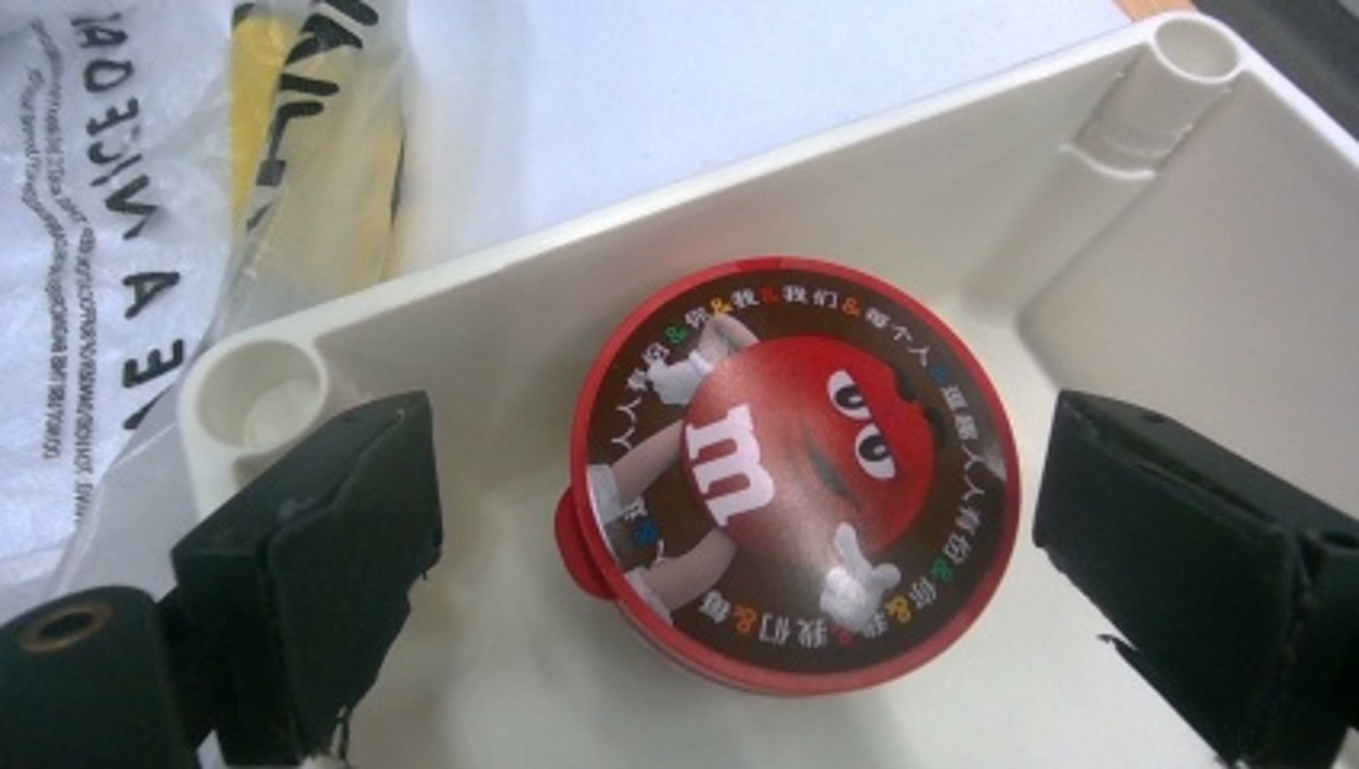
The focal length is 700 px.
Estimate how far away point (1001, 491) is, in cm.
9.5
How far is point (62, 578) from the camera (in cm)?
14.9
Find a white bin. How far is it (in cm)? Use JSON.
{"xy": [1100, 200], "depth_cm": 15.6}
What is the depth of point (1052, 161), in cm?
15.2
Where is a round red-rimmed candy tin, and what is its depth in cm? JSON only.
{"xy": [790, 504], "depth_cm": 9.3}
